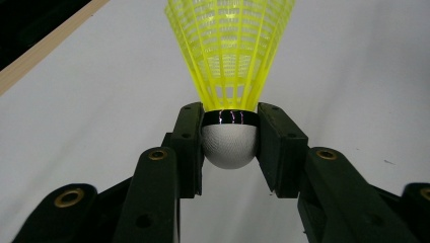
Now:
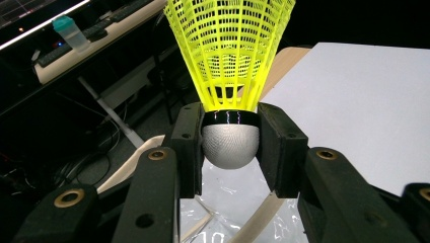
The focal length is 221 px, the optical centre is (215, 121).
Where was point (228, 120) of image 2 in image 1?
moved
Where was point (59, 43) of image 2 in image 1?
out of view
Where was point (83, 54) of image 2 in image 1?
out of view
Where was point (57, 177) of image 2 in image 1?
out of view
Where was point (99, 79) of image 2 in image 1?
out of view
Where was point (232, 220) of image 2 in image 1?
out of view
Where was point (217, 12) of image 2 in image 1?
moved
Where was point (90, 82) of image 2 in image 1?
out of view
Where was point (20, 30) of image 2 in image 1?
out of view
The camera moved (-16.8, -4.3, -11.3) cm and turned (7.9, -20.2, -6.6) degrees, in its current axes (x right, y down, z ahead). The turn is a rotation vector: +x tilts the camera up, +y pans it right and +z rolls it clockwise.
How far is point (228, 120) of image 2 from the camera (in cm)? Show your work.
Same point in image 1: it moved, so can't triangulate
Depth ≈ 8.6 cm
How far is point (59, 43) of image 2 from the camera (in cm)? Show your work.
Same point in image 1: out of view, so can't triangulate
Depth ≈ 128.8 cm
